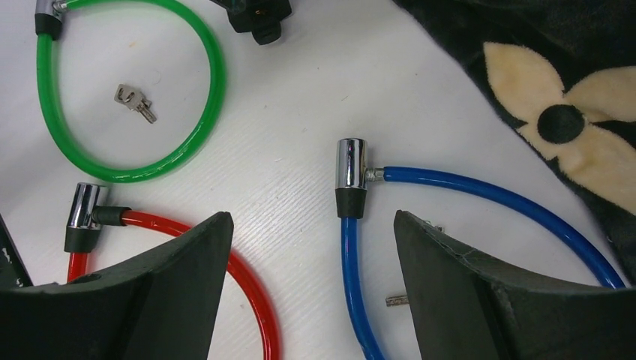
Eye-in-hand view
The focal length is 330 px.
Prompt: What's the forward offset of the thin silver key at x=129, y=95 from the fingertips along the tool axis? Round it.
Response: Around 18 cm.

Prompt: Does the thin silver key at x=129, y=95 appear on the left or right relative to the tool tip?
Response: Left.

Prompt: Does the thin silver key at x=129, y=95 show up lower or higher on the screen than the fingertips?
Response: Higher.

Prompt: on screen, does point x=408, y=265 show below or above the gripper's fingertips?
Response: Below.

